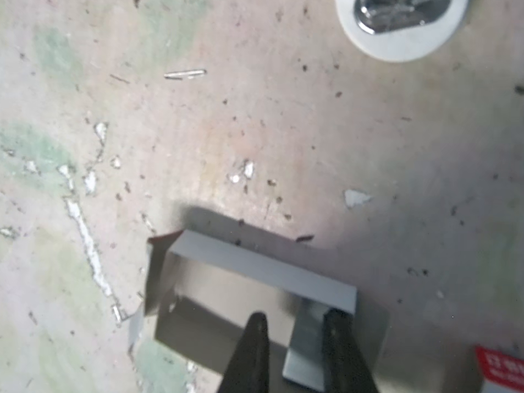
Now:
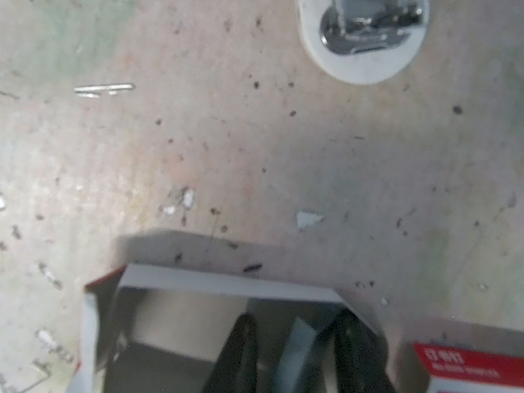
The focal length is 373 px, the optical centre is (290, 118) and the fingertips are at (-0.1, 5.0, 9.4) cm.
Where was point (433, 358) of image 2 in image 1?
[495, 364]
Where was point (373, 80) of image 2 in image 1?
[410, 57]
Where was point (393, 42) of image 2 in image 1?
[430, 17]
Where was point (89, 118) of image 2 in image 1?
[175, 98]
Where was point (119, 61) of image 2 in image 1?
[195, 51]
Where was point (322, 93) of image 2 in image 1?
[366, 74]
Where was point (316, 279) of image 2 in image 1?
[362, 260]
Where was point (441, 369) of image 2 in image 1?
[500, 376]
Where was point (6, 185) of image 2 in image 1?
[121, 149]
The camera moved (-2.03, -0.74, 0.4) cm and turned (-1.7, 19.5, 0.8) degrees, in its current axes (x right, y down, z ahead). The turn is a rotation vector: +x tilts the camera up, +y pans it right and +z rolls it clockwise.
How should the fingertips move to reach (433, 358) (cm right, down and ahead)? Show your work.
Match in image 1: (495, 364)
Lens distortion: small
With the camera's turn undone = (495, 364) rotated by (1.7, -19.5, -0.8) degrees = (352, 320)
Shift in x = 352 - 433 = -81 px
Pixels from centre = 352 - 290 = 62 px
Depth = (focal length · move right - pixels from centre · move ahead) / shift = (373 · (-2.03) - 62 · 0.4) / (-81) = (-757.19 - 24.8) / (-81) = -781.99 / (-81) = 9.7 cm
Right of the camera ≈ 3.7 cm
Down from the camera ≈ 5.8 cm
From the fingertips = (right, down, depth) - fingertips = (3.7, 5.8, 9.7) - (-0.1, 5.0, 9.4) = (3.8, 0.8, 0.3) cm
Would the fingertips close on that exact spot? maybe
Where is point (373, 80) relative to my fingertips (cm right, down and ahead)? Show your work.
Match in image 1: (410, 57)
Lens distortion: small
With the camera's turn undone = (410, 57) rotated by (1.7, -19.5, -0.8) degrees = (279, 48)
Shift in x = 279 - 373 = -94 px
Pixels from centre = 279 - 290 = -11 px
Depth = (focal length · move right - pixels from centre · move ahead) / shift = (373 · (-2.03) - (-11) · 0.4) / (-94) = (-757.19 - (-4.4)) / (-94) = -752.79 / (-94) = 8.0 cm
Right of the camera = (x - centre x) · depth / focal length = (373 - 290) · 8.0 / 373 = 1.8 cm
Down from the camera = (y - centre y) · depth / focal length = (80 - 118) · 8.0 / 373 = -0.8 cm
From the fingertips = (right, down, depth) - fingertips = (1.8, -0.8, 8.0) - (-0.1, 5.0, 9.4) = (1.9, -5.8, -1.4) cm
Would the fingertips close on that exact spot? no
